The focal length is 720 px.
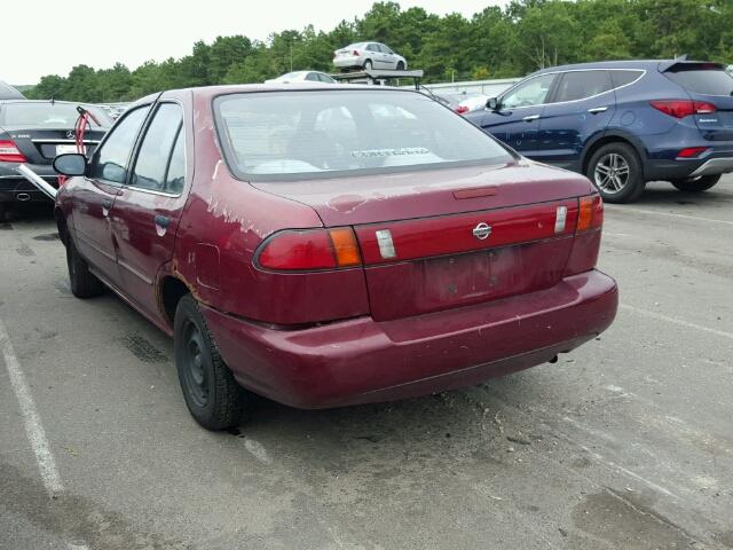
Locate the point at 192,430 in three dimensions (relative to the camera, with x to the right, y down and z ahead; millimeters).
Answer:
(-823, 736, 3402)

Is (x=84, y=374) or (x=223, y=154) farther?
(x=84, y=374)

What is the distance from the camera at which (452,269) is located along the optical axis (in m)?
2.84

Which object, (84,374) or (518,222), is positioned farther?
(84,374)

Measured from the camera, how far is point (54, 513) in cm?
274

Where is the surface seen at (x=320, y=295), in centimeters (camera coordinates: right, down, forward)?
(-17, 7, 263)

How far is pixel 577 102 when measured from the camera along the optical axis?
959cm

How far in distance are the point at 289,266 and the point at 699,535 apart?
174cm

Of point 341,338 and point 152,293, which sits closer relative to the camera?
point 341,338

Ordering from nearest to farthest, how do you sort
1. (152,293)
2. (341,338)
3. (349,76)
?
1. (341,338)
2. (152,293)
3. (349,76)

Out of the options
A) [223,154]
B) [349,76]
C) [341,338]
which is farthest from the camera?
[349,76]

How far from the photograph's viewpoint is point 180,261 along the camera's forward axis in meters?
3.20

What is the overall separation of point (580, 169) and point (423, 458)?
7.31 meters

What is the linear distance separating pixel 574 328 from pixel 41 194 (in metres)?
7.34

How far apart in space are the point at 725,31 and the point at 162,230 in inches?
2434

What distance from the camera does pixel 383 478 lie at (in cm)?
295

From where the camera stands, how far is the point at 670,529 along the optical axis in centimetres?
257

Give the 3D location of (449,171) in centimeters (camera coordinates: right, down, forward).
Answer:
(37, -46, 321)

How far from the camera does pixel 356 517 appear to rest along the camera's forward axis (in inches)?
105

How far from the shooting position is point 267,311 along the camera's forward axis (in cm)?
266

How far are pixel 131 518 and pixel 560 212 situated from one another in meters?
2.13

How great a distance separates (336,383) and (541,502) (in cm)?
92

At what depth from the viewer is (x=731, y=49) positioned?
53.7 metres
